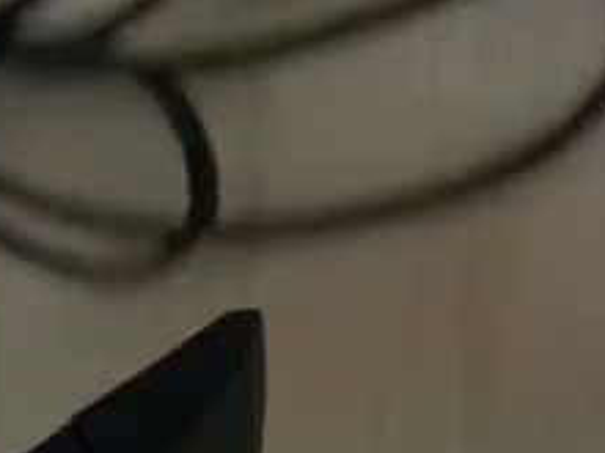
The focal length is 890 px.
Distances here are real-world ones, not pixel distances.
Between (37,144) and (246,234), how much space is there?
0.134 ft

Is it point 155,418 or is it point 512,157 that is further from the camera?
point 512,157

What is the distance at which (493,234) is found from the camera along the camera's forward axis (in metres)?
0.142

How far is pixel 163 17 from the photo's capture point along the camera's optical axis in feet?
0.500

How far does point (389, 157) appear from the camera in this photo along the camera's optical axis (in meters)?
0.146

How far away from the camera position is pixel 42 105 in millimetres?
158

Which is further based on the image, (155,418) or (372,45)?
(372,45)

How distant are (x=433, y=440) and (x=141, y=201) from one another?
0.207ft

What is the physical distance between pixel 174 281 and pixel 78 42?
0.145 ft

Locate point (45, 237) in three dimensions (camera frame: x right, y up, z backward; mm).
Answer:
(-44, -2, -159)

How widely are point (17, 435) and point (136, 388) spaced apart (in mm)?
88

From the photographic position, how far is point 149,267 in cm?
15.5

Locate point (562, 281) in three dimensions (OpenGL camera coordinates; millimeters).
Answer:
(42, -9, -140)

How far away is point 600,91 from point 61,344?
0.100 m

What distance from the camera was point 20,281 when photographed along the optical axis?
0.160 metres

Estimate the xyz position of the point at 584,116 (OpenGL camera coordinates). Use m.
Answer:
(0.045, 0.017, -0.138)

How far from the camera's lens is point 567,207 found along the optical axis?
0.139 metres

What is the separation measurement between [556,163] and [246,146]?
51 millimetres

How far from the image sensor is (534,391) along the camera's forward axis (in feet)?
0.463

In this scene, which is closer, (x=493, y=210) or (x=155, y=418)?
(x=155, y=418)

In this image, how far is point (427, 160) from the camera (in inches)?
5.68
